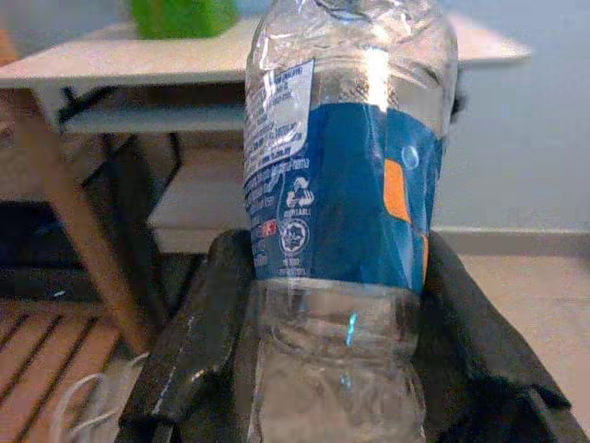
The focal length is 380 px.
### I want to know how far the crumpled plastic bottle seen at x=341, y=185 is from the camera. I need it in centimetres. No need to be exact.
7 centimetres

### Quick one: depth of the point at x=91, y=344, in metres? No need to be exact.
0.82 metres

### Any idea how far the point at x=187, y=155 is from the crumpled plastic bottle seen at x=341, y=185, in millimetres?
971 millimetres

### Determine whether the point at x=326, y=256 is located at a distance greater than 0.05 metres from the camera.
yes

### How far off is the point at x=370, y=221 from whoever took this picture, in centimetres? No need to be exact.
6 centimetres

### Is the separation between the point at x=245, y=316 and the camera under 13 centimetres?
yes

